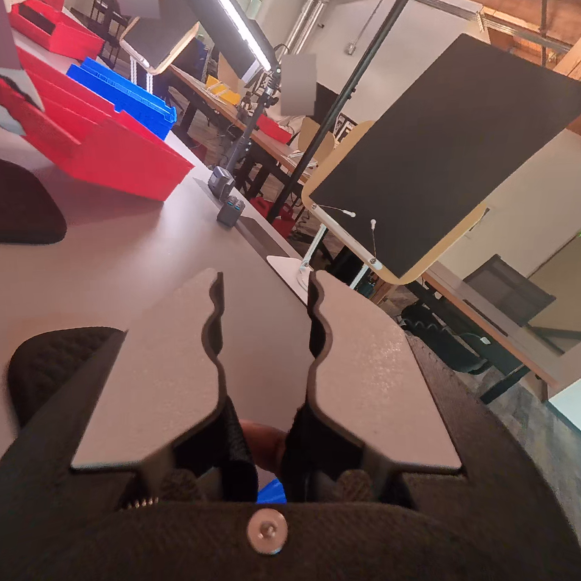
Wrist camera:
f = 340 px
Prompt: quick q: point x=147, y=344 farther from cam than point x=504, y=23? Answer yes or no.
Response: no

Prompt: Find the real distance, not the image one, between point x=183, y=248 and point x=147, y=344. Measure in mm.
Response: approx. 574 millimeters

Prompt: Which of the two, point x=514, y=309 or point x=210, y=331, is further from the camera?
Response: point x=514, y=309

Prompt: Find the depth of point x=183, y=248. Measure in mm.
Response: approx. 629 millimeters

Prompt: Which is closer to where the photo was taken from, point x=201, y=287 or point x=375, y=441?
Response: point x=375, y=441

